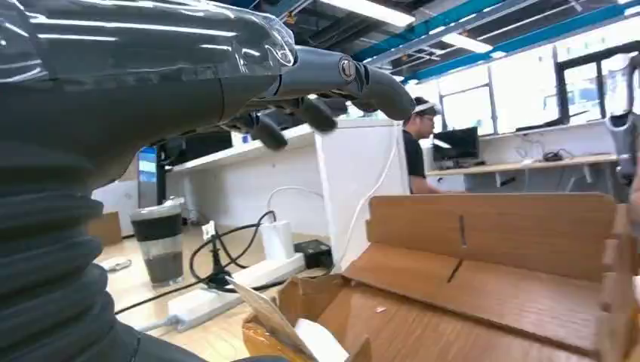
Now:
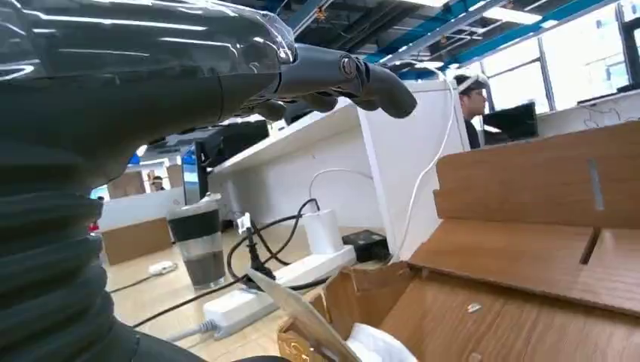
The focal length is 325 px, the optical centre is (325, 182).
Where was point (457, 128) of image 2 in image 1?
[398, 159]
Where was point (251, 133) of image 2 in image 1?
[215, 137]
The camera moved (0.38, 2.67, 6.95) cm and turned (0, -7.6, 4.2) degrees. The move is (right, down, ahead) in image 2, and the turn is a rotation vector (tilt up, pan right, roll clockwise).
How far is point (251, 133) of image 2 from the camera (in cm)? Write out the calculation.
In image 1: (215, 137)
Lens distortion: small
Corrected for the turn = (215, 137) rotated by (0, 7.6, -4.2) degrees = (258, 145)
Parallax in y = 145 - 133 = 12 px
Pixels from centre = 145 - 182 = -37 px
Depth = (focal length * move down - pixels from centre * move ahead) / parallax = (325 * 2.67 - (-37) * 6.95) / 12 = (867.75 - (-257.15)) / 12 = 1124.9 / 12 = 93.7 cm
